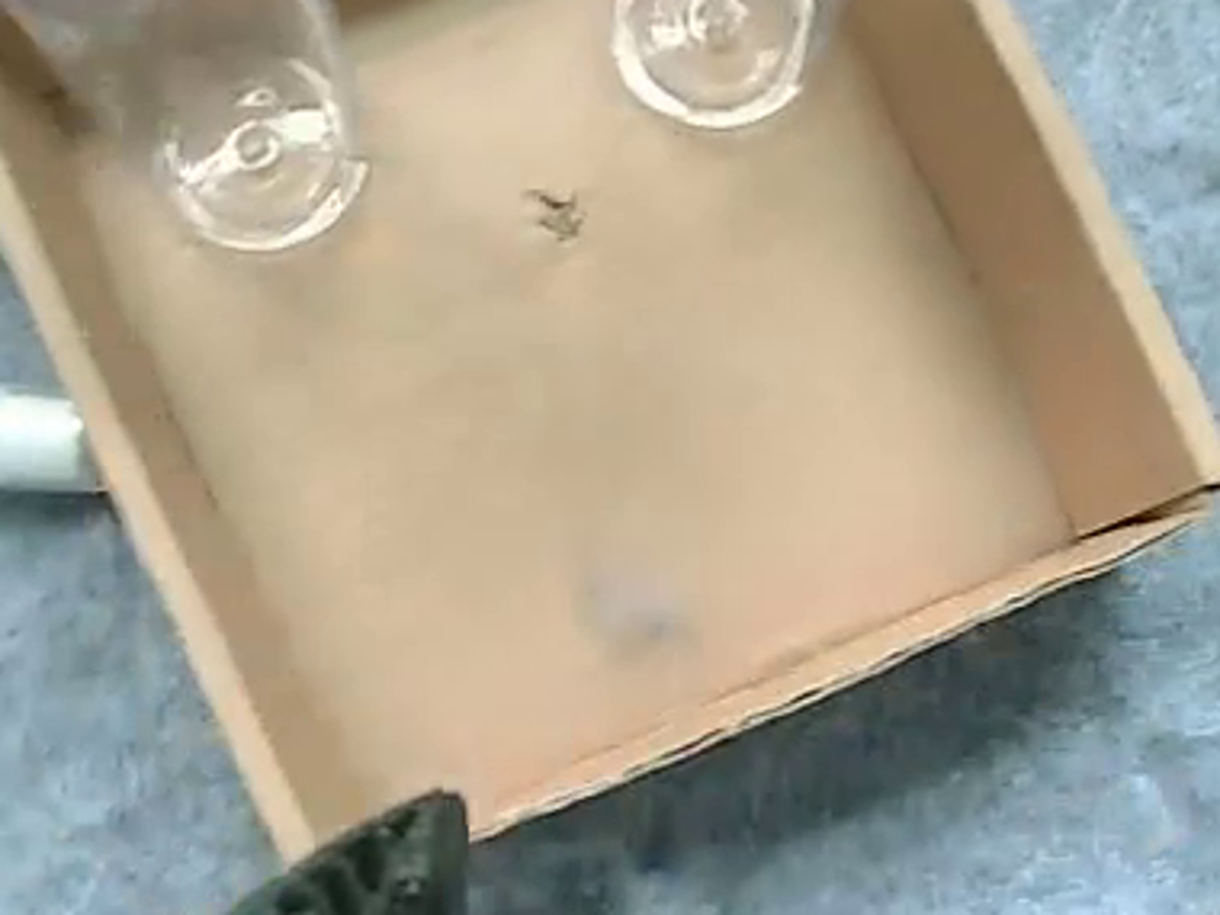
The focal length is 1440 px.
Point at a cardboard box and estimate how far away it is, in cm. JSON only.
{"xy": [505, 512], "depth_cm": 25.8}
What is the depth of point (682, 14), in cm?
26.5
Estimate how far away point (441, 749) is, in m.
0.253
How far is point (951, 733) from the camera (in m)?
0.256
